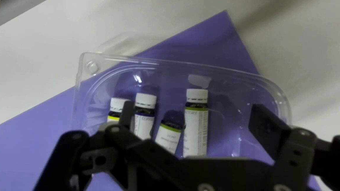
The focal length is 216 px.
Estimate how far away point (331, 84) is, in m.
0.23
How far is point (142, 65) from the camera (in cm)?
24.2
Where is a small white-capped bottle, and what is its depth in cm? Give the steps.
Location: (196, 131)
Edges: (185, 122), (208, 123)
Size in the image = √((208 - 185)² + (123 - 122)²) = 23 px
True size ≈ 2.4 cm
Distance from the camera = focal length · true size / size in the image = 216 · 2.4 / 23 = 22.5 cm
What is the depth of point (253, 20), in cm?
23.7
